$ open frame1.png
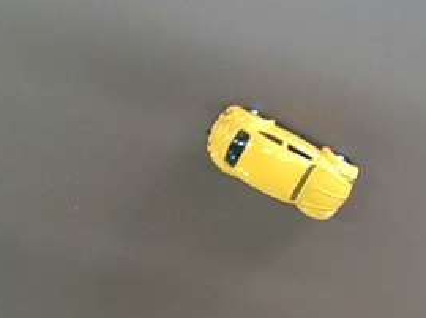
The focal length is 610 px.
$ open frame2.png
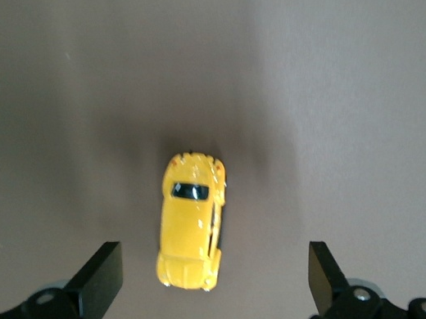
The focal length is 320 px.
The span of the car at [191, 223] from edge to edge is 4 cm.
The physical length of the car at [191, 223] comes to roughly 10 cm.
